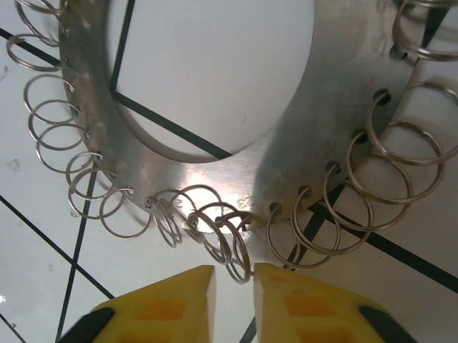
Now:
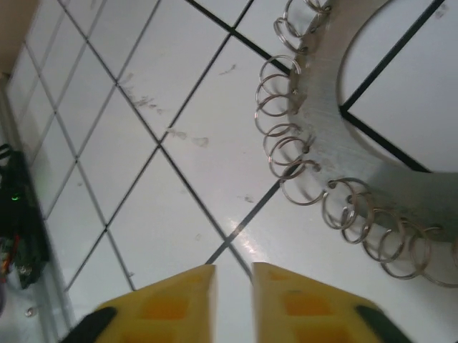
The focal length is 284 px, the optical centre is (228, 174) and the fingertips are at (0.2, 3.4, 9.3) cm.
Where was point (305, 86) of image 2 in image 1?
[85, 102]
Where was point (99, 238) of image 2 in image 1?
out of view
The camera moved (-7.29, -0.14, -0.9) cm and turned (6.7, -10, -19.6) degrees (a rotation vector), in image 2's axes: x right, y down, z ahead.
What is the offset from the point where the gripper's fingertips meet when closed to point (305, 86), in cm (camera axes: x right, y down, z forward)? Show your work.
Same point in image 1: (85, 102)
Lens distortion: small
With the camera's turn undone = (85, 102) rotated by (-6.7, 10, 19.6) degrees = (168, 107)
Disparity in x = 168 - 305 = -137 px
Pixels from centre = 168 - 228 = -60 px
Depth = (focal length × move right - pixels from centre × move ahead) / disparity = (284 × (-7.29) - (-60) × (-0.9)) / (-137) = (-2070.36 - 54) / (-137) = -2124.36 / (-137) = 15.5 cm
Right of the camera = (x - centre x) × depth / focal length = (305 - 228) × 15.5 / 284 = 4.2 cm
Down from the camera = (y - centre y) × depth / focal length = (86 - 174) × 15.5 / 284 = -4.8 cm
Offset = (right, down, depth) - fingertips = (4.2, -4.8, 15.5) - (0.2, 3.4, 9.3) = (4.0, -8.2, 6.2) cm
Between the fingers? no
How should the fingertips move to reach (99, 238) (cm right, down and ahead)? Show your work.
Same point in image 1: out of view, so can't triangulate
Estimated depth ≈ 26.6 cm
Right of the camera = (x - centre x) × depth / focal length = (99 - 228) × 26.6 / 284 = -12.1 cm
Down from the camera = (y - centre y) × depth / focal length = (238 - 174) × 26.6 / 284 = 6.0 cm
Offset = (right, down, depth) - fingertips = (-12.1, 6.0, 26.6) - (0.2, 3.4, 9.3) = (-12.3, 2.6, 17.3) cm
Between the fingers? no
